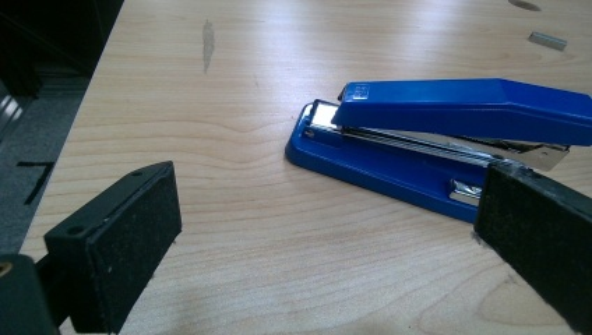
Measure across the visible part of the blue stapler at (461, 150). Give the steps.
True size: about 13.5 cm
Opposite edges: (286, 150), (567, 150)
Size in the image = 567 - 286 = 281 px
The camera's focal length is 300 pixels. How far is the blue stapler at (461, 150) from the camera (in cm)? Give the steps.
Distance from the camera = focal length * true size / size in the image = 300 * 13.5 / 281 = 14.4 cm
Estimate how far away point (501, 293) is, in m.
0.13
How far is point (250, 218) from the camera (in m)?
0.14
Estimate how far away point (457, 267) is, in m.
0.13
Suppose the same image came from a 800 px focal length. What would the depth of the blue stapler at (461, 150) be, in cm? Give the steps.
Distance from the camera = focal length * true size / size in the image = 800 * 13.5 / 281 = 38.4 cm
